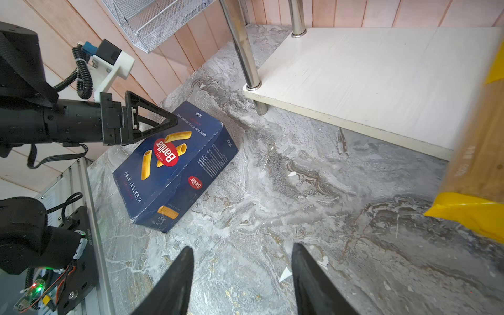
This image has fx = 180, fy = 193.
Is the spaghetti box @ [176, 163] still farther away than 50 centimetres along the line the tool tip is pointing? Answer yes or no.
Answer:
no
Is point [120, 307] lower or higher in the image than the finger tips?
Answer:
lower
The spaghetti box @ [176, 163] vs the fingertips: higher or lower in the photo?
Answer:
higher
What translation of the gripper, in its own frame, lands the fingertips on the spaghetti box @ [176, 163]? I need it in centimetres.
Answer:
10.0 centimetres to the left; 5.4 centimetres down; 19.0 centimetres forward
